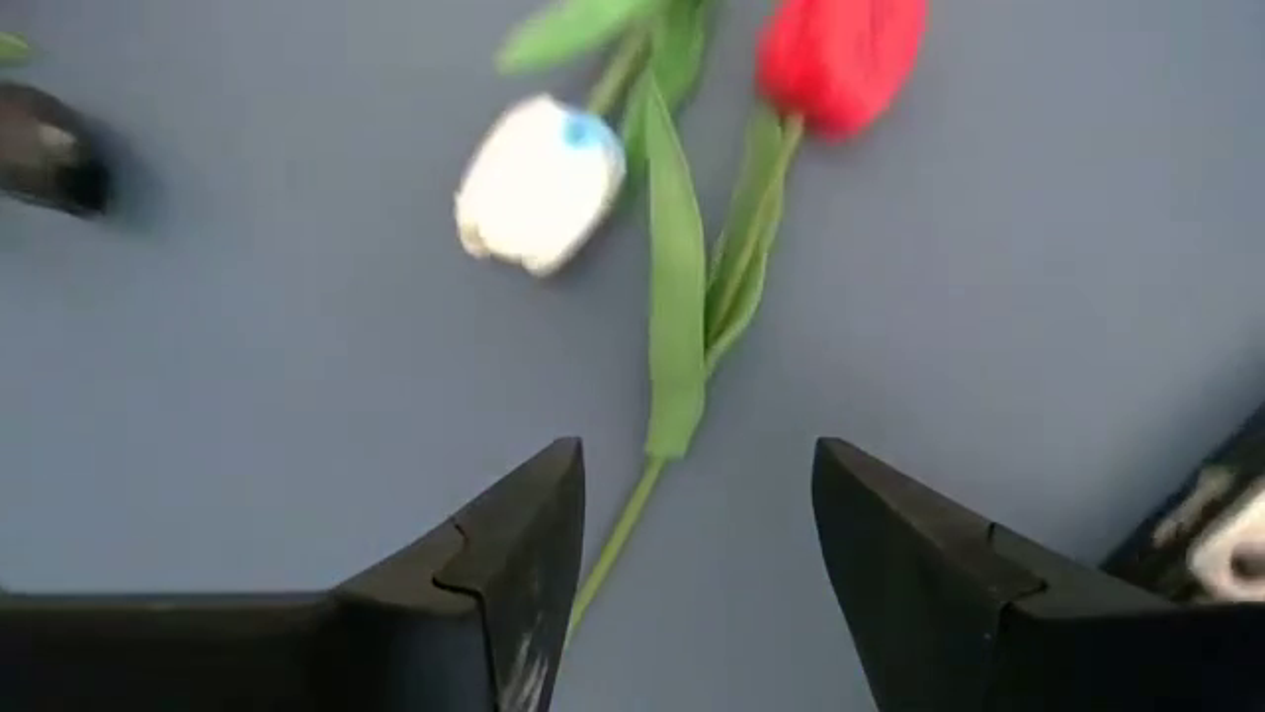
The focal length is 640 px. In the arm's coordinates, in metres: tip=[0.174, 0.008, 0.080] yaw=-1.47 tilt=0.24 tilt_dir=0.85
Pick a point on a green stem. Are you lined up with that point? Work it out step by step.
Green stem: at (674, 356)
Where the gripper would land: (723, 366)
Offset right in the image: about -0.015 m
Offset up in the image: about 0.003 m
Image right, in the arm's axes = (cos(yaw), sin(yaw)) = (cos(-1.47), sin(-1.47)) = (0.101, -0.995)
Image up, in the arm's axes = (-sin(yaw), cos(yaw)) = (0.995, 0.101)
Move = offset right * image right + offset up * image up = -0.015 * (0.101, -0.995) + 0.003 * (0.995, 0.101) = (0.001, 0.015) m
Goal = tip + move = (0.174, 0.008) + (0.001, 0.015) = (0.175, 0.023) m
Distance to move = sqrt(0.001^2 + 0.015^2) = 0.015 m
Lined up (within 0.02 m)? 0.015 < 0.02, so yes
